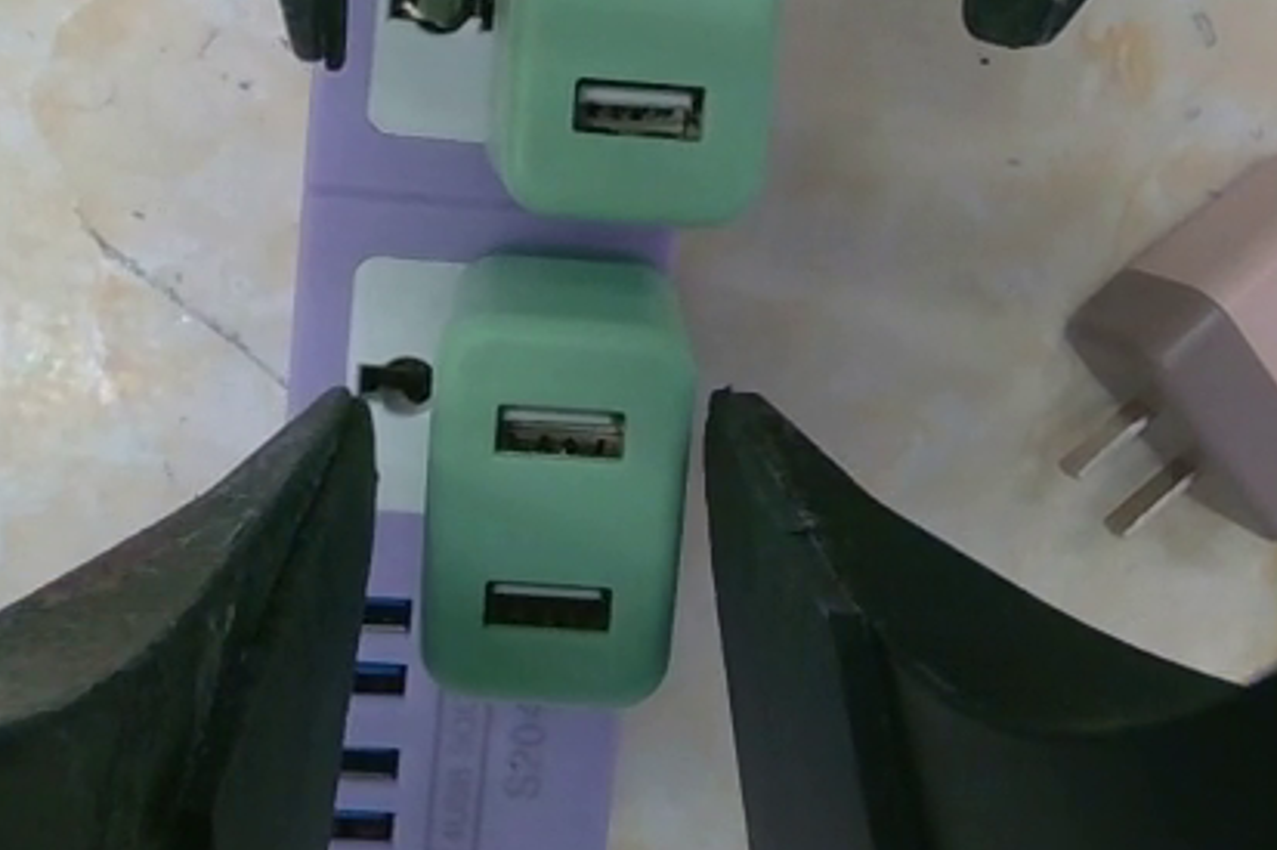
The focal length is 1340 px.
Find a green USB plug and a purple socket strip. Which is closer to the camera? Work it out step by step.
Green USB plug: pixel (567, 381), depth ≈ 12.8 cm
Purple socket strip: pixel (477, 780), depth ≈ 17.6 cm
Depths: 12.8 < 17.6
Closer to the camera: green USB plug
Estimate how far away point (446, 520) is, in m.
0.130
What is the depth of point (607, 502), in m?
0.130
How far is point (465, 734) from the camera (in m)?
0.175
